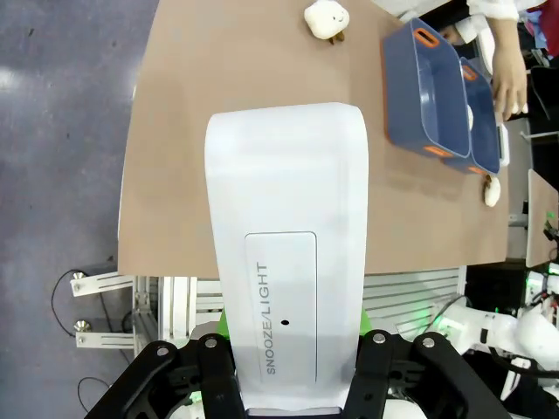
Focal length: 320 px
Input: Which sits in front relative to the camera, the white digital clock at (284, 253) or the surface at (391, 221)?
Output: white digital clock at (284, 253)
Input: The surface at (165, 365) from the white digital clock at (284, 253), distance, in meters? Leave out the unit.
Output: 0.054
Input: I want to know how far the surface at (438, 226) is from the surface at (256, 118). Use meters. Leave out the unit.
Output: 0.698
